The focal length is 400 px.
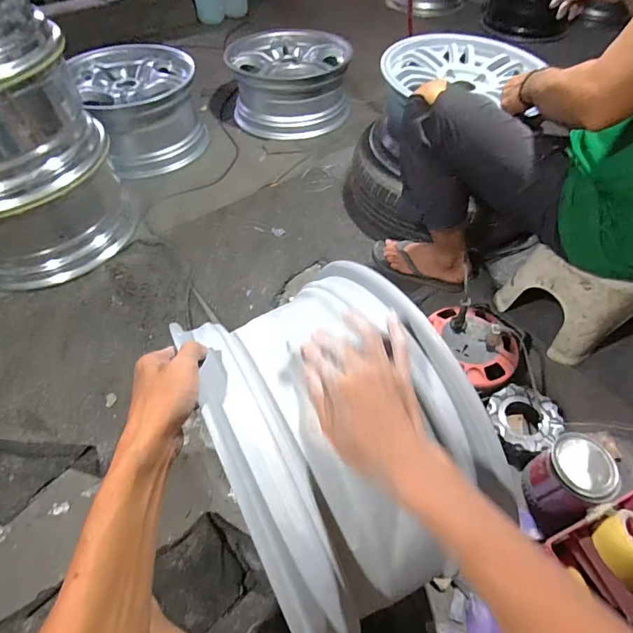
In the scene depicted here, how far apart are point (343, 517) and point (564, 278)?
2.263 feet

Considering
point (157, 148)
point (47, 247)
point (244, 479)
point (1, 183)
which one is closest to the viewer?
point (244, 479)

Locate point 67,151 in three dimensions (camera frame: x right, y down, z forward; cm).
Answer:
(-59.3, -39.3, 96.0)

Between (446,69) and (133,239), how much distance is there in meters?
0.950

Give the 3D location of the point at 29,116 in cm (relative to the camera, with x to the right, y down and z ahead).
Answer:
(-62.2, -43.3, 87.3)

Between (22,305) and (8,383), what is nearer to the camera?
(8,383)

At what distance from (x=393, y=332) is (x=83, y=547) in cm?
29.6

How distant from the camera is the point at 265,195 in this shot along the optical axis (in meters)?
1.255

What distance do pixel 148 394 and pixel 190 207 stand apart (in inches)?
36.65

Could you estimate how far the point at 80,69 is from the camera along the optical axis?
1.367 meters

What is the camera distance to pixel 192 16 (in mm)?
1996

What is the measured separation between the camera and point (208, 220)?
44.75 inches

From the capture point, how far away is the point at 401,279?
40.67 inches

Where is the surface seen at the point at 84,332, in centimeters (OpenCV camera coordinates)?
(-53.6, 3.8, 93.1)

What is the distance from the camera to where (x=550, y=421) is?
767 millimetres

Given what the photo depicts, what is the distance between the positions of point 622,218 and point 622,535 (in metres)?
0.473

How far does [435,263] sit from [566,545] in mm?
616

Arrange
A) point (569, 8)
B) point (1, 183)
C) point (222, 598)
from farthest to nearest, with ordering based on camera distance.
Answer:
point (1, 183)
point (569, 8)
point (222, 598)

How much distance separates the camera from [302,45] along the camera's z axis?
147.1 centimetres

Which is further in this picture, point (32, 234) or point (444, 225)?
point (32, 234)

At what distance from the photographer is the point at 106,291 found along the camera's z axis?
100.7cm

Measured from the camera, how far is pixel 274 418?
37.4 centimetres
